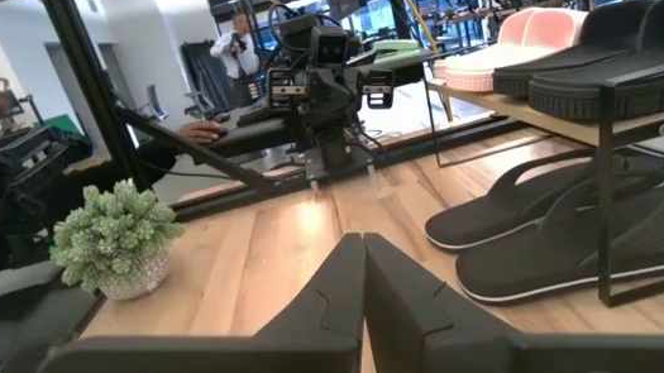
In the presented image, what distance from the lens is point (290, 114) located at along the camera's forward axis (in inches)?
43.70

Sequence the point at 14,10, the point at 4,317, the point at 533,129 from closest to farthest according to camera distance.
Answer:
1. the point at 4,317
2. the point at 533,129
3. the point at 14,10

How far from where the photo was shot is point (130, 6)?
15.296ft

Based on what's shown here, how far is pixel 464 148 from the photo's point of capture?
0.741 m

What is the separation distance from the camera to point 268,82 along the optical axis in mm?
570

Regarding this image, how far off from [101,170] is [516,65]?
2.211 ft

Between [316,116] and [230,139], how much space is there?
0.460 meters

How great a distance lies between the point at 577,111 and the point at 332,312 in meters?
0.288

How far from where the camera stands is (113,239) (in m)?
0.467

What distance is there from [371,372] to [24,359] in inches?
15.88

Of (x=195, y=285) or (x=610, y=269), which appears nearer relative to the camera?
(x=610, y=269)

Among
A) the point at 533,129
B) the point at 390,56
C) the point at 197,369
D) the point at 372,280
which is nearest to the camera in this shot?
the point at 197,369

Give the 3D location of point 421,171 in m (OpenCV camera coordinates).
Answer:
(0.151, -0.026, 0.690)

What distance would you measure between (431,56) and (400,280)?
103.0cm

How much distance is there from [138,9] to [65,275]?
5115 millimetres

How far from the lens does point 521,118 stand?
37.9 cm

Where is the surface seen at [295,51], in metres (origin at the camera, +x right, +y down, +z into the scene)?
(-0.057, -0.209, 0.626)

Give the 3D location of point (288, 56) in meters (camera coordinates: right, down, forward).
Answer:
(-0.066, -0.202, 0.628)

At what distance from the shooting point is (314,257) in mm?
516

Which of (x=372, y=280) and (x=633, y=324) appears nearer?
(x=372, y=280)

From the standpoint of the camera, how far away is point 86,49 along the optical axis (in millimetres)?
649

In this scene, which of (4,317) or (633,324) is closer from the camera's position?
(633,324)

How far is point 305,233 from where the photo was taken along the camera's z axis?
0.586m
